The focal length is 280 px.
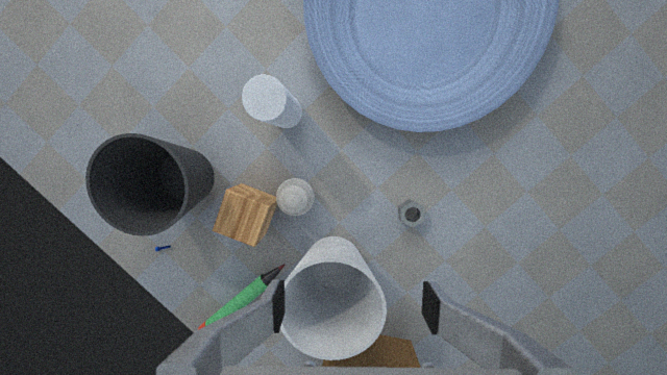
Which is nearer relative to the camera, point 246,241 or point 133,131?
point 246,241

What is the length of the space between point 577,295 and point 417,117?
28.5 centimetres

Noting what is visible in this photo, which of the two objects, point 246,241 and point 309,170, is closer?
point 246,241

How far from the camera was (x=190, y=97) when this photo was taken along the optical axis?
29.9 centimetres

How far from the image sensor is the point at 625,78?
0.286 meters

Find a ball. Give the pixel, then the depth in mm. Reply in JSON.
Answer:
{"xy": [295, 197], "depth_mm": 273}

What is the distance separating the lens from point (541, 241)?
314 mm

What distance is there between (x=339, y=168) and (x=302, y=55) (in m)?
0.124

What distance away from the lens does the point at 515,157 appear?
0.987 ft

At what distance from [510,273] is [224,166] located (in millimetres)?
350

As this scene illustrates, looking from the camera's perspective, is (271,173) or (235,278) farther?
(235,278)

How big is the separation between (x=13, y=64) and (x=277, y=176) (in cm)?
30.8

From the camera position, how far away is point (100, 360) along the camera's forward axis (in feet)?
4.358

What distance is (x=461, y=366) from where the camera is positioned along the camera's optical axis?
1.116 feet

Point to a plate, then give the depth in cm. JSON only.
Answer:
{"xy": [427, 55], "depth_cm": 28.4}

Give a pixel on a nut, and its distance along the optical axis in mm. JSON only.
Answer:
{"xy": [418, 216], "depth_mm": 305}

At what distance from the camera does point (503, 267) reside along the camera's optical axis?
32.0 centimetres

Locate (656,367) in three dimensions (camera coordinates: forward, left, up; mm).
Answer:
(334, -390, -217)

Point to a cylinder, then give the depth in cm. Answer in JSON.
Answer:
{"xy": [271, 102], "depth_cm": 21.2}

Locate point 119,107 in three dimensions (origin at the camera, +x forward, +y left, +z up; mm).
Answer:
(303, 234, 87)

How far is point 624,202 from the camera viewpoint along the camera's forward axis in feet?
1.002

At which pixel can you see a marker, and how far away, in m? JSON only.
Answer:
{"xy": [244, 296], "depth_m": 0.315}

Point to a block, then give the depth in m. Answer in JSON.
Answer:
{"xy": [245, 214], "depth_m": 0.271}
